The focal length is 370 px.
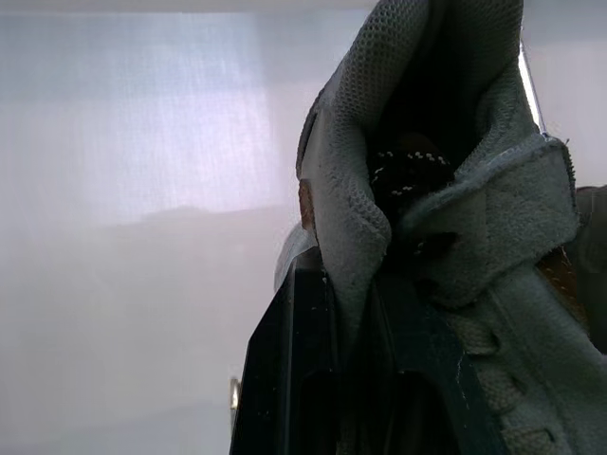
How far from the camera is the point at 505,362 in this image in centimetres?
7.8

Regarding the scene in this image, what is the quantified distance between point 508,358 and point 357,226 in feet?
0.144

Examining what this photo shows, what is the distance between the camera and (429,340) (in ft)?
0.212

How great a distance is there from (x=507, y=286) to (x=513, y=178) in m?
0.022

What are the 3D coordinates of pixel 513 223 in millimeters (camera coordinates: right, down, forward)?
(41, -1, 74)

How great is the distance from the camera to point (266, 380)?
0.061m

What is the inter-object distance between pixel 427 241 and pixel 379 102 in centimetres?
3.0

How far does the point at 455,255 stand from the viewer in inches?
3.06

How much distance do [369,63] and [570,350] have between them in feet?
0.217

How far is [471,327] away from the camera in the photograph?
3.10 inches

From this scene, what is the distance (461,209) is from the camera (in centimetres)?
7.5

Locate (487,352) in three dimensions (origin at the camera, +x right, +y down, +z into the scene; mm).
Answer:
(37, 26, 77)

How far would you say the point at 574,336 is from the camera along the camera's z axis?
7.0 centimetres

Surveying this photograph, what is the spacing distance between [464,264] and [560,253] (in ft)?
0.067

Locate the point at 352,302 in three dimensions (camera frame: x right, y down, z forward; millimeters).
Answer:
(9, 15, 73)

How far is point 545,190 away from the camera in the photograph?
0.245 ft

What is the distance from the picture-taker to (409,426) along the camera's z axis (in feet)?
0.208

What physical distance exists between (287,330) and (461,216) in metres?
0.041
